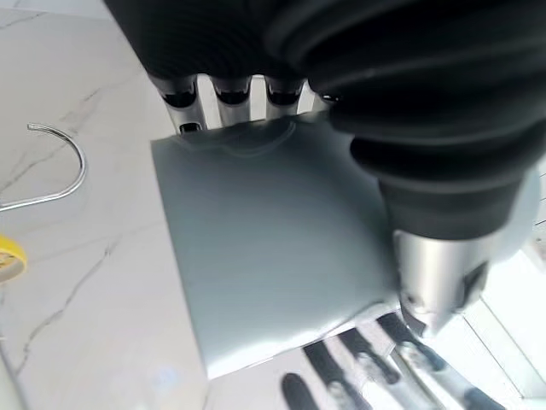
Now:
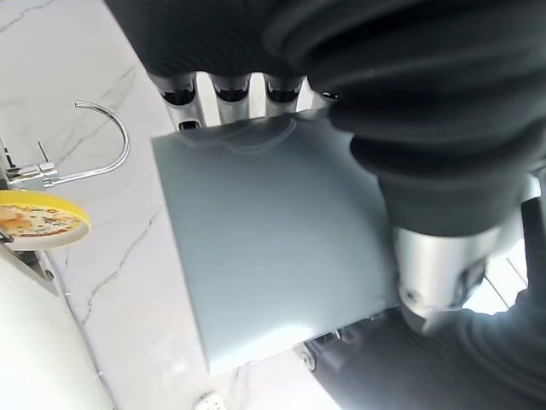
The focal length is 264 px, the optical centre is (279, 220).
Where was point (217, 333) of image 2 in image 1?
moved
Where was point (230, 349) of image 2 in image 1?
moved
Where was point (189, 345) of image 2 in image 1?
[144, 394]
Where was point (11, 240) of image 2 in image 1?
out of view
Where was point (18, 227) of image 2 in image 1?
out of view
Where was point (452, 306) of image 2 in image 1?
on the gripper
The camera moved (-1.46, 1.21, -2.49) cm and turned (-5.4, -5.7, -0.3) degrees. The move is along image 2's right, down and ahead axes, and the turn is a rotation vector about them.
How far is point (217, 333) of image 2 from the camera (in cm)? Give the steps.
In image 1: it moved, so can't triangulate
Depth ~ 7.4 cm
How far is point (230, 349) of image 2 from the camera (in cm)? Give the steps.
In image 1: it moved, so can't triangulate
Depth ~ 7.3 cm
